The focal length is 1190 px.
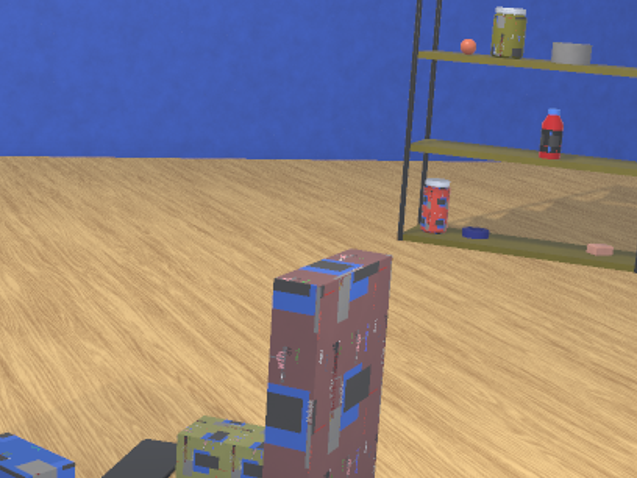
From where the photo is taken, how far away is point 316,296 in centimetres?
124.7

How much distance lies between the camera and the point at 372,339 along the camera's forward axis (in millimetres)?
1403

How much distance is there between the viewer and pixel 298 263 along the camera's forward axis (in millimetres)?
2721

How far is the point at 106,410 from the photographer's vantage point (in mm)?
1686

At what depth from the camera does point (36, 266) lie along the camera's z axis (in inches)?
99.24

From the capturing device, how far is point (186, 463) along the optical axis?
1.404 meters

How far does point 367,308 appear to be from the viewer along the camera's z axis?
1.375m

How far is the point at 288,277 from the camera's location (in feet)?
4.177
